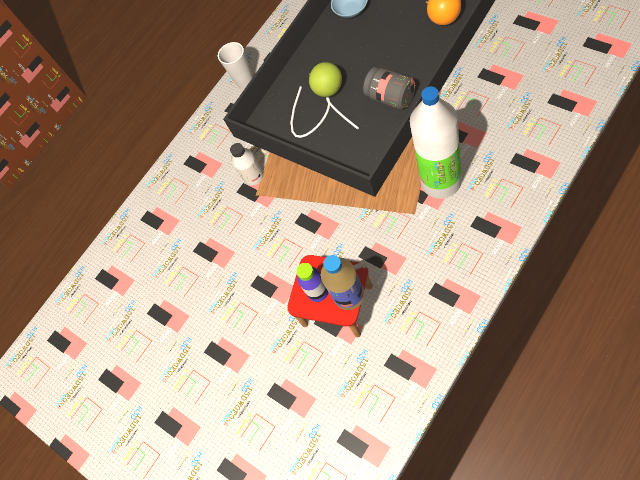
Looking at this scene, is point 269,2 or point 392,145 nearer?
point 392,145

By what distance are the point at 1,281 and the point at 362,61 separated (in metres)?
1.56

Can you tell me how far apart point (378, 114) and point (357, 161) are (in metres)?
0.13

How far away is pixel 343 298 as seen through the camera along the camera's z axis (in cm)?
123.2

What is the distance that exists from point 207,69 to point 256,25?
10.35 inches

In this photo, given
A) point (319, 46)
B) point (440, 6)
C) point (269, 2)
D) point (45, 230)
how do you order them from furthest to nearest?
point (269, 2)
point (45, 230)
point (319, 46)
point (440, 6)

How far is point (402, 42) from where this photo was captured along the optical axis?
1.65 metres

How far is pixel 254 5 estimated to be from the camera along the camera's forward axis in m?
2.69

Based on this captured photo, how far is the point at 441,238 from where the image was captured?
1.41 metres

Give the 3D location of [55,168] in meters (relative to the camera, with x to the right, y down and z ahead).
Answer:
(-1.005, -0.272, 2.568)

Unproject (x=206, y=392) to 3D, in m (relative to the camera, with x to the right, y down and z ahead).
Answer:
(-0.233, 0.313, 1.386)

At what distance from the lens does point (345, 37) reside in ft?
5.57

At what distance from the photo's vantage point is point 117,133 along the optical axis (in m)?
2.57

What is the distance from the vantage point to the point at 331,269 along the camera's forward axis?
3.800ft

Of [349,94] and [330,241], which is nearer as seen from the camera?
[330,241]

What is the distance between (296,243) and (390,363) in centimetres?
34.1

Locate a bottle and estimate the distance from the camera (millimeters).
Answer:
(246,164), 1500 millimeters

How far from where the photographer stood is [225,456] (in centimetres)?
132.1
